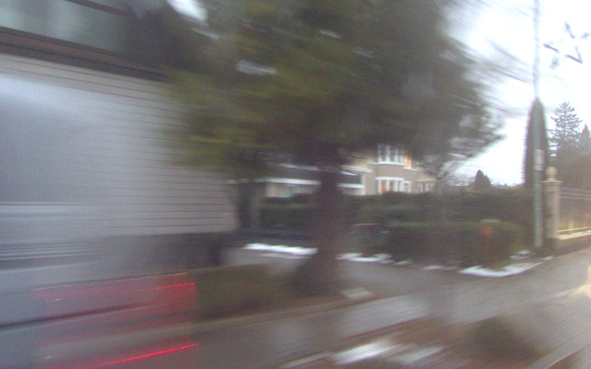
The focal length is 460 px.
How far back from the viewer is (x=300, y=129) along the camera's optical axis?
5376mm

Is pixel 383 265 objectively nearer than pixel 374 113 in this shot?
No

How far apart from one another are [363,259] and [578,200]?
8.53 metres

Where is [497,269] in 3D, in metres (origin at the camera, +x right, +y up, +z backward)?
(4.40, -1.79, -9.95)

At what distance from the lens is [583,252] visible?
1397 centimetres

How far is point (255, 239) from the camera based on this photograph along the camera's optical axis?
53.5 feet

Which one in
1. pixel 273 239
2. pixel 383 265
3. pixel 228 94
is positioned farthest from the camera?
pixel 273 239

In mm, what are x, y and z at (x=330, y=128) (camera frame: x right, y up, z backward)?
(385, 597, -5102)

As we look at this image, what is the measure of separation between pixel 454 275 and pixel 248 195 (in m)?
12.3

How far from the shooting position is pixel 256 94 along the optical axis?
523 cm

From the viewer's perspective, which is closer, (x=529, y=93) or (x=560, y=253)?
(x=529, y=93)

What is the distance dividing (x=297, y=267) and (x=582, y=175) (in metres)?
54.5

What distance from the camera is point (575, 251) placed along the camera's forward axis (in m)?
14.5

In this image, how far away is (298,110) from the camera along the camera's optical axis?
5.07 meters

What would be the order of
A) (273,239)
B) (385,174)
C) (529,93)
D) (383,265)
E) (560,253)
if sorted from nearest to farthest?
(529,93), (383,265), (560,253), (273,239), (385,174)

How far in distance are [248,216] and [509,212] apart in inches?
416

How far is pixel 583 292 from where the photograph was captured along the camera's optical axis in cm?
776

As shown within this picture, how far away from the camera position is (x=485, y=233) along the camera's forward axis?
10181 mm

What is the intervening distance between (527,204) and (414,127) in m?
10.5

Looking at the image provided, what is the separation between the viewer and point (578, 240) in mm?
15283

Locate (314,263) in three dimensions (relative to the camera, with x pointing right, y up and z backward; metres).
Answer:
(0.28, -1.12, -6.73)

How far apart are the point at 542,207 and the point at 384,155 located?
307 inches

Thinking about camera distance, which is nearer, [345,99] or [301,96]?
[301,96]
